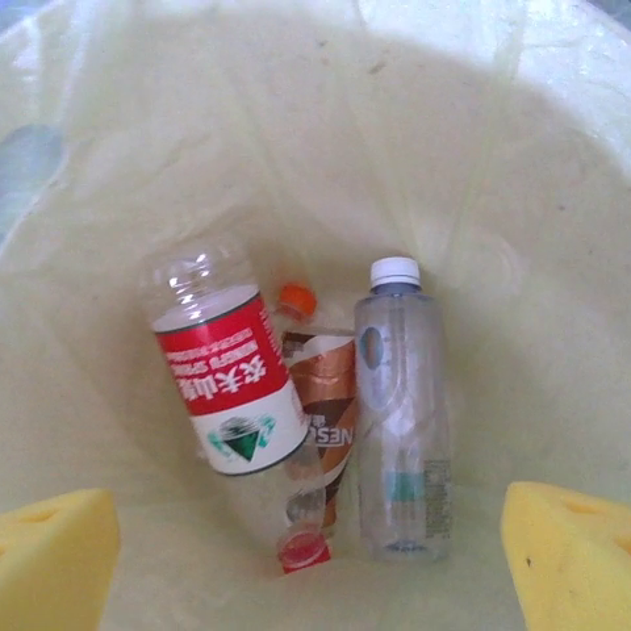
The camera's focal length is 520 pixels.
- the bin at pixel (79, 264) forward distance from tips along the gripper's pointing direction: 17.9 cm.
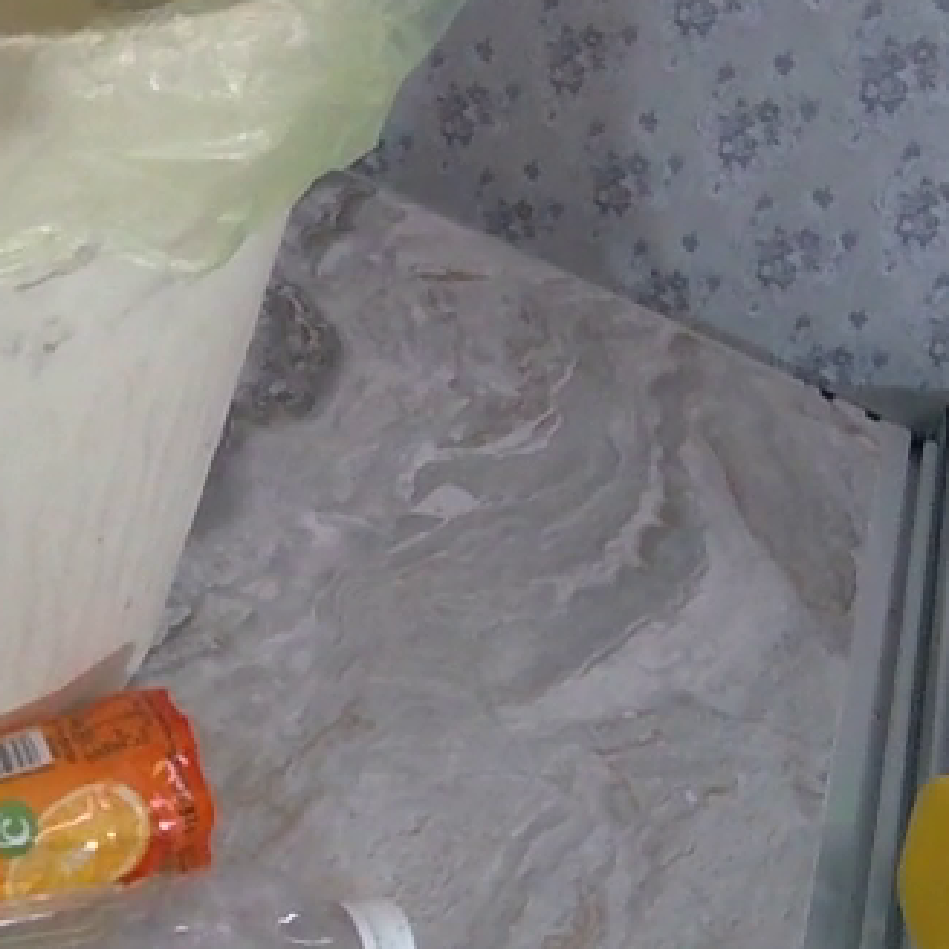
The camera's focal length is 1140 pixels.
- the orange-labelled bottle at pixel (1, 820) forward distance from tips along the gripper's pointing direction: 18.3 cm.
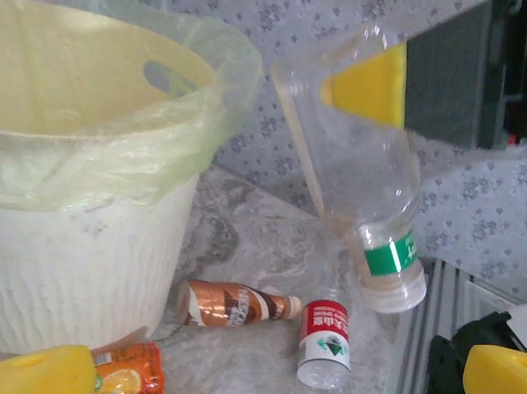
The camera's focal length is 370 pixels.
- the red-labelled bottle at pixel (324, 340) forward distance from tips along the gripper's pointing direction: 27.2 cm.
